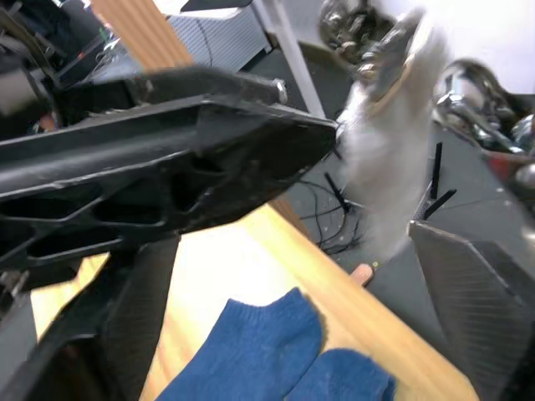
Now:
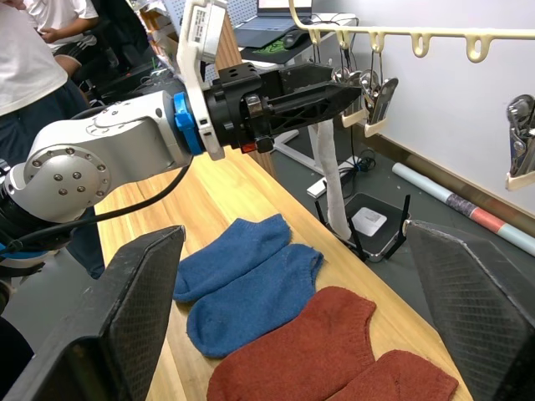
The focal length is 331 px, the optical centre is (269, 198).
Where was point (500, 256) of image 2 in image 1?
on the gripper
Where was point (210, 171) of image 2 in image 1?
hidden
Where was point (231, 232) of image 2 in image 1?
[223, 329]
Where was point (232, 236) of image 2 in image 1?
[227, 336]
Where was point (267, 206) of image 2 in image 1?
[270, 266]
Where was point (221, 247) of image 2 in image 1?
[214, 362]
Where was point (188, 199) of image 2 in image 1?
hidden
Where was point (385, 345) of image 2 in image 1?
out of view
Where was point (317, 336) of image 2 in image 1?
out of view
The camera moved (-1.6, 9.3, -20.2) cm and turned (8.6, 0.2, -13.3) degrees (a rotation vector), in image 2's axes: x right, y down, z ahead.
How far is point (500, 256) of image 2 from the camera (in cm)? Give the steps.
Same point in image 1: it moves with the camera, so can't triangulate
Depth by eye: about 7.0 cm
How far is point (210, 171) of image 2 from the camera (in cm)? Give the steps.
Same point in image 1: hidden, so can't triangulate
Depth by eye: about 60.4 cm
